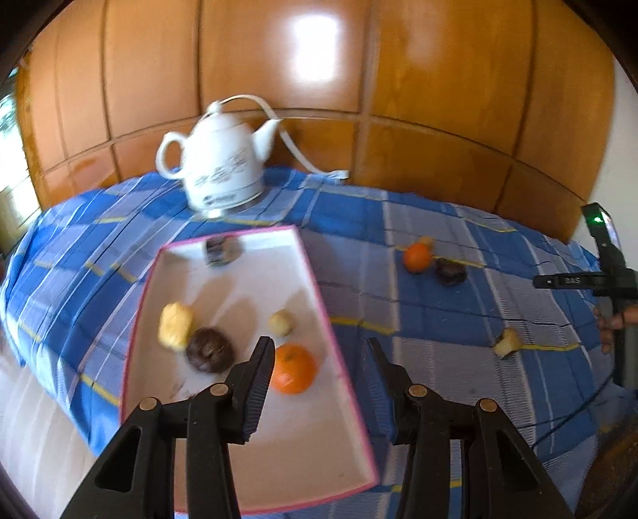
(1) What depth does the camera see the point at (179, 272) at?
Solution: 285 millimetres.
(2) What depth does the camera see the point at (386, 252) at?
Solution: 344 millimetres.
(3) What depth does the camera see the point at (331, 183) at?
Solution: 507 millimetres.
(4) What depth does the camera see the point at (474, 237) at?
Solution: 402 millimetres.
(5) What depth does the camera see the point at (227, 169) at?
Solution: 347 millimetres.
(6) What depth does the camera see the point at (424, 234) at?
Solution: 390 millimetres.
